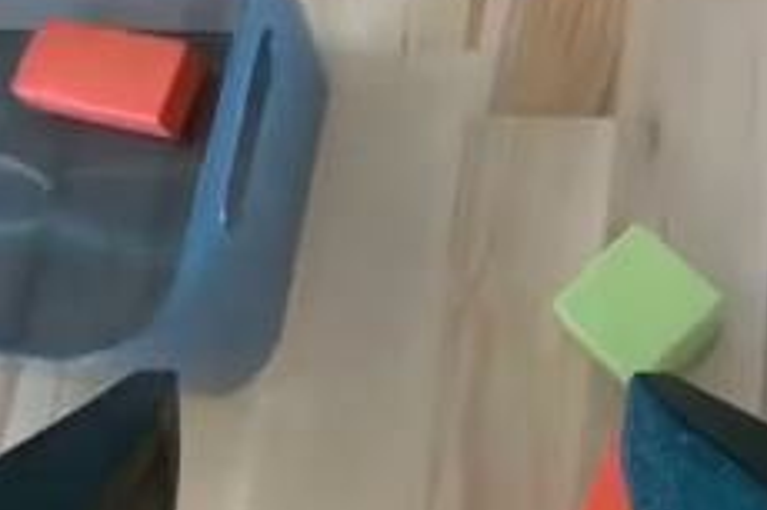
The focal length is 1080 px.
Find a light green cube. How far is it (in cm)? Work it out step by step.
Position in the image: (635, 308)
Endpoints: (595, 262), (694, 361)
Span in pixels = sqrt((694 - 595)^2 + (361 - 262)^2) = 140 px
Actual span: about 3.5 cm
Distance = focal length * actual span / span in pixels = 1080 * 3.5 / 140 = 27.0 cm
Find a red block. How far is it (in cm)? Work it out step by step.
Position in the image: (118, 78)
Endpoints: (99, 121), (119, 29)
Span in pixels = sqrt((119 - 99)^2 + (121 - 29)^2) = 94 px
Actual span: about 3.2 cm
Distance = focal length * actual span / span in pixels = 1080 * 3.2 / 94 = 36.8 cm
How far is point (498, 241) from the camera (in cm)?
31.4
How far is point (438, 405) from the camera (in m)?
0.304
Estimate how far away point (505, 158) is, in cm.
32.2
